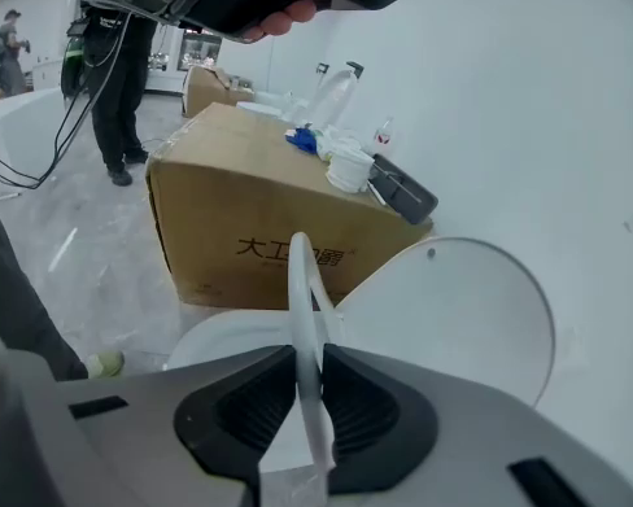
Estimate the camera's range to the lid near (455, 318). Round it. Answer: It's roughly 10 inches from the lens.
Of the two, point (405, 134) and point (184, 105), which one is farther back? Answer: Point (184, 105) lies farther out.
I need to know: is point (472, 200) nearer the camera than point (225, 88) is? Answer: yep
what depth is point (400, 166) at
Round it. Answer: Approximately 31 inches.
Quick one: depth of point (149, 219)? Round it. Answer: Depth: 37 inches.
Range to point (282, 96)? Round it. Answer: About 98 inches from the camera.
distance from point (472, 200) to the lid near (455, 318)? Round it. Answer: My estimate is 17 inches.
